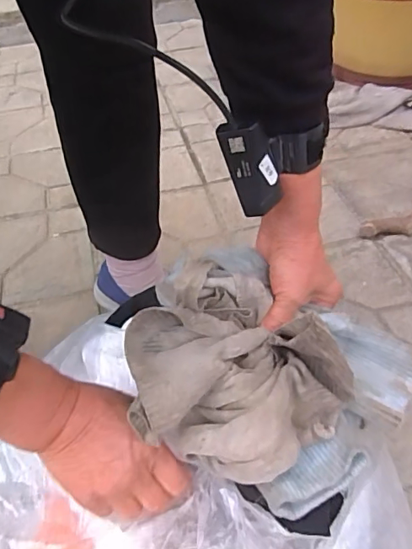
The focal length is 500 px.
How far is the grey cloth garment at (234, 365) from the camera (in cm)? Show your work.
Endpoints: (133, 317), (330, 437)
True size ~ 17.9 cm
Apparent size = sqrt((330 - 133)**2 + (437 - 317)**2) = 231 px
Depth = focal length * true size / apparent size = 500 * 17.9 / 231 = 38.7 cm
